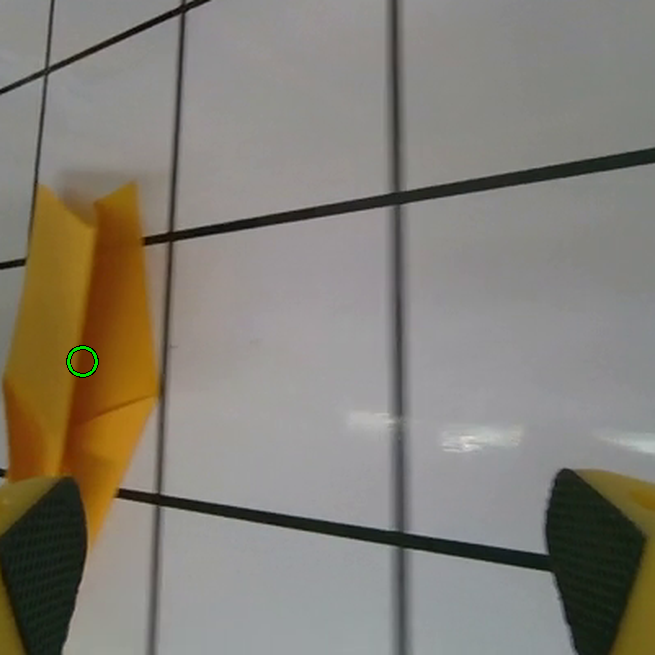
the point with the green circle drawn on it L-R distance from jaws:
0.095 meters left
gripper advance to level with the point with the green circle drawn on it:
0.157 meters
